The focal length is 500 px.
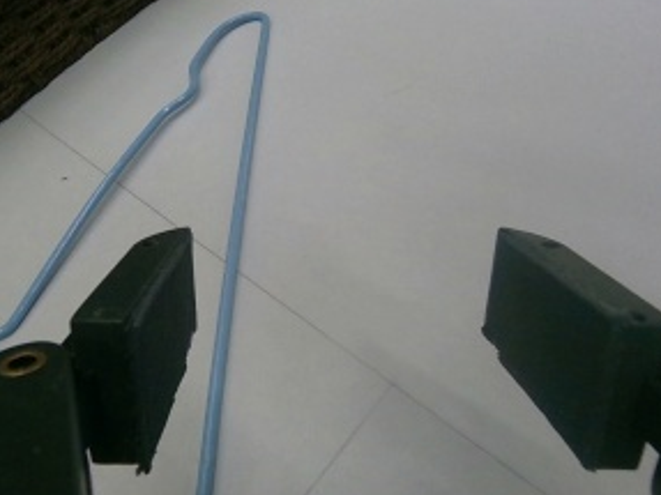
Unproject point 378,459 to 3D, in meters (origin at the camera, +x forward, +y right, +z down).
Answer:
(0.143, 0.013, 0.060)

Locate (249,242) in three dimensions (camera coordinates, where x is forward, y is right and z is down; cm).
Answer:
(19.7, -3.2, -0.2)

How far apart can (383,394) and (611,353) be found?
0.09 metres

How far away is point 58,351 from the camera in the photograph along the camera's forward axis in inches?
2.68

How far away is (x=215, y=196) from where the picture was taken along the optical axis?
215 millimetres

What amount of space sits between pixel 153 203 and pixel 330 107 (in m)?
0.09

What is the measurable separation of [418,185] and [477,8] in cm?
11.3

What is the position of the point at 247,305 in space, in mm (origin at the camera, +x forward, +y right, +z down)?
(181, -30, 21)

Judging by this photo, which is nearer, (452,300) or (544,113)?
(452,300)

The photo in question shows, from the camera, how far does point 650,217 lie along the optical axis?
0.546 feet

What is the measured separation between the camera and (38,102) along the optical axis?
0.29 metres

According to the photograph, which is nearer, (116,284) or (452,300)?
(116,284)

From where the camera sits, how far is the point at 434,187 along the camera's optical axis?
0.630 feet

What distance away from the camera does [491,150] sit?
7.71 inches

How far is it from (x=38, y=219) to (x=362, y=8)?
0.20 meters

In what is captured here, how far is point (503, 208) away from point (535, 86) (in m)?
0.06

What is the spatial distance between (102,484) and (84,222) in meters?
0.12

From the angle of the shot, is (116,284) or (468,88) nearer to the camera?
(116,284)

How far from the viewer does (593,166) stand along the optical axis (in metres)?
0.18

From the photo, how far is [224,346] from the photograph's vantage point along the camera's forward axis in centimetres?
17.3

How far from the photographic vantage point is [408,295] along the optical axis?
169mm

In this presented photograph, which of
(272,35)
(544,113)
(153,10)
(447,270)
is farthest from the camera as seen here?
(153,10)

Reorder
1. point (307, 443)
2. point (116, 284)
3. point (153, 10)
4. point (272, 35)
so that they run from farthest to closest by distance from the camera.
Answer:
point (153, 10) → point (272, 35) → point (307, 443) → point (116, 284)
